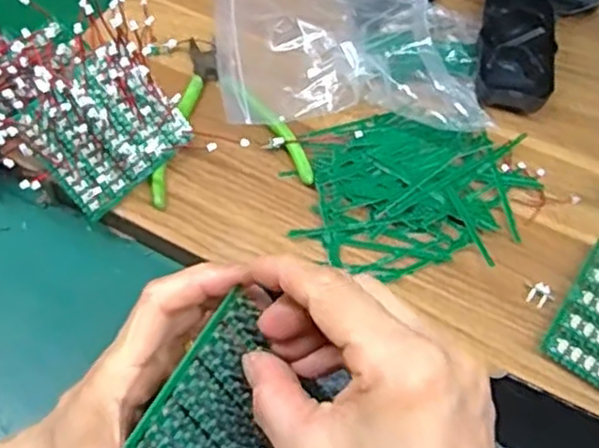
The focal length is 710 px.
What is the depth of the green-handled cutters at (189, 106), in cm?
49.5
